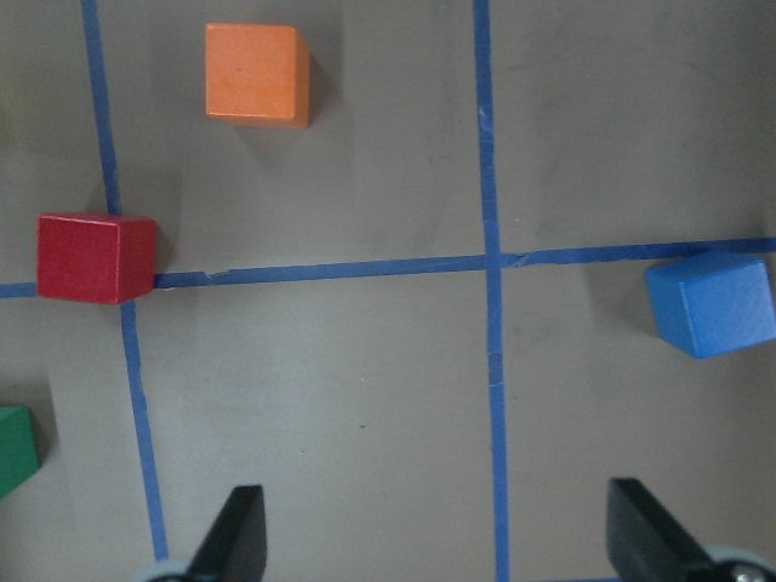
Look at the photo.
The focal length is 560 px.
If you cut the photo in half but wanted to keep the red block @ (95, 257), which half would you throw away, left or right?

right

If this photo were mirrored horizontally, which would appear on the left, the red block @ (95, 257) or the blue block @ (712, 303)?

the blue block

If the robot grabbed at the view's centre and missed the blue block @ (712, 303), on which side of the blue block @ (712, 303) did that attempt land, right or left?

left

